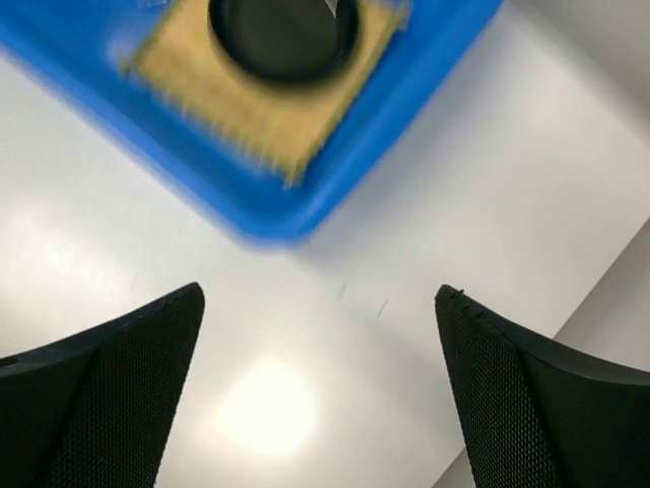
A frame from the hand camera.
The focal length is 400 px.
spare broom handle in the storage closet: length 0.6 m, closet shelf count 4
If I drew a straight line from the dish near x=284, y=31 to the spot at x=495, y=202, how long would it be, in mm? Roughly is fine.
Just about 289 mm.

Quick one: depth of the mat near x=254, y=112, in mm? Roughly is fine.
Looks like 413 mm.

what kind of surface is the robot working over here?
A smooth, shiny white surface with light reflecting off it.

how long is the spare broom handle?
The spare broom handle is 0.6 m long.

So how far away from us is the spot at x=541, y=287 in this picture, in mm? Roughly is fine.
The camera is 456 mm from the spot at x=541, y=287.

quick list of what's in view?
blue tray, tan fringed mat, round black object, two dark gripper fingers

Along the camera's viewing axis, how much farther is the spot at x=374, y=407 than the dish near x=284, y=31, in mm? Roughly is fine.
62 mm, approximately.

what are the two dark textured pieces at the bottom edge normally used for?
gripping and holding objects

